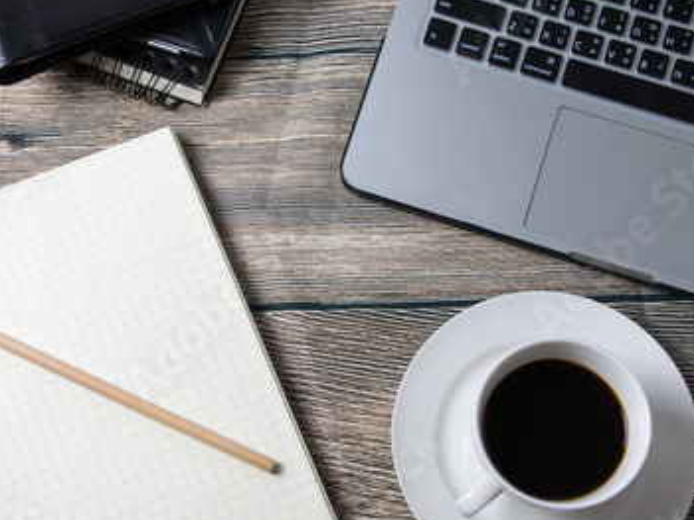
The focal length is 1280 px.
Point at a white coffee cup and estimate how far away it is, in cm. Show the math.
Location: (499, 432)
Edge pixels: (455, 501), (633, 374)
Span in pixels = sqrt((633 - 455)**2 + (501 - 374)**2) = 219 px
Actual span ~ 10.5 cm
Distance from the camera = focal length * actual span / span in pixels = 1280 * 10.5 / 219 = 61.4 cm
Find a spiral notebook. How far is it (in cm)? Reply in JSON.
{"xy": [74, 445], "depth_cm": 67.6}
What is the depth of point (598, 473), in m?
0.623
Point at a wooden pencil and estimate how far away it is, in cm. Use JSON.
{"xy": [129, 398], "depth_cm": 67.1}
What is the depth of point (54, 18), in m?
0.665
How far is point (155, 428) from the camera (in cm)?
67.4
